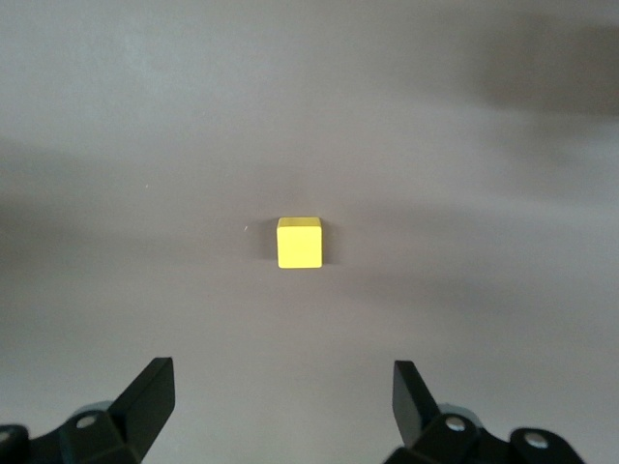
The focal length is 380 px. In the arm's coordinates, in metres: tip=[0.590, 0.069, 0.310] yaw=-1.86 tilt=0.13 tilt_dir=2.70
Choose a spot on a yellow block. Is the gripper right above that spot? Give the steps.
Yellow block: at (300, 234)
Going straight down, the gripper lands at: (304, 229)
Gap right in the image ≈ -0.005 m
Gap up in the image ≈ -0.006 m
Image right, in the arm's axes = (cos(yaw), sin(yaw)) = (cos(-1.86), sin(-1.86)) = (-0.285, -0.958)
Image up, in the arm's axes = (-sin(yaw), cos(yaw)) = (0.958, -0.285)
Move = gap right · image right + gap up · image up = -0.005 · (-0.285, -0.958) + (-0.006) · (0.958, -0.285) = (-0.004, 0.006) m
Goal = tip + move = (0.590, 0.069) + (-0.004, 0.006) = (0.586, 0.075) m
Length of the move = √((-0.004)² + 0.006²) = 0.007 m
Lined up (within 0.02 m)? 0.007 < 0.02, so yes
